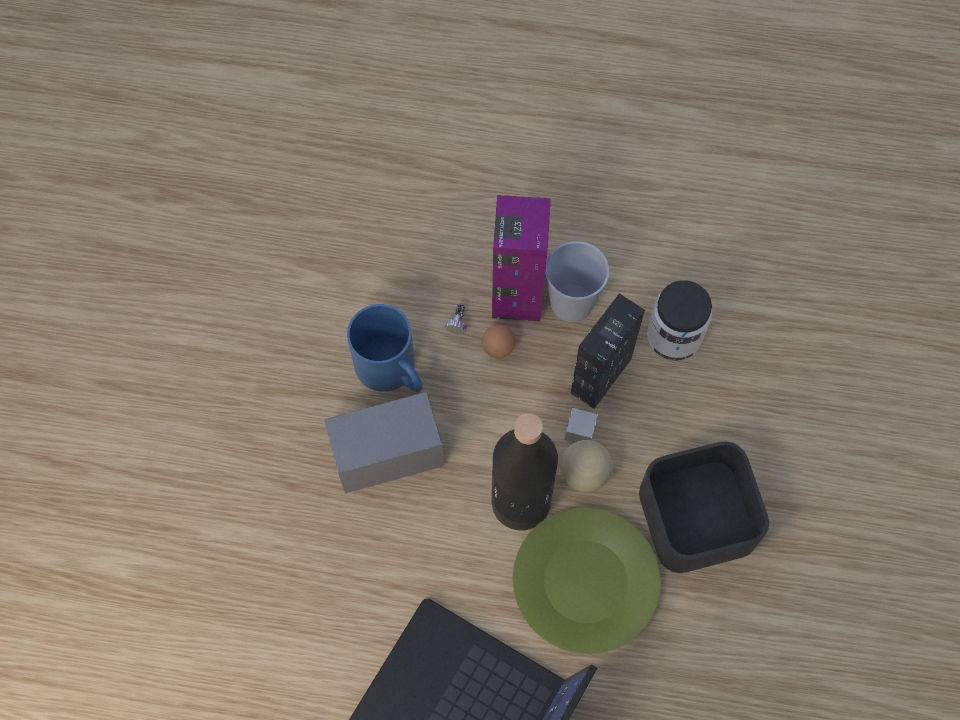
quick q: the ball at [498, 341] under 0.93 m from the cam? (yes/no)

no

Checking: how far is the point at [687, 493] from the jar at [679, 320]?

That's roughly 0.2 m.

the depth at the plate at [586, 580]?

The plate at [586, 580] sits about 1.7 m away.

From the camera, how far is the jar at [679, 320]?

Around 1.7 m.

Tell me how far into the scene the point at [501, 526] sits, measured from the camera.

Depth: 1.8 m.

